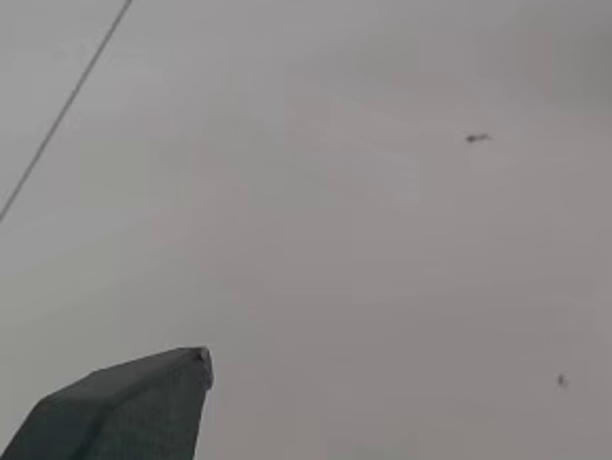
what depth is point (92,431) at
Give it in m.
approximately 0.072 m
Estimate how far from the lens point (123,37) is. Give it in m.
approximately 0.325 m
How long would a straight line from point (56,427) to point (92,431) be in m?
approximately 0.004 m
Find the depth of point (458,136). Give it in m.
approximately 0.255 m
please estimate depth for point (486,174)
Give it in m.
approximately 0.243 m
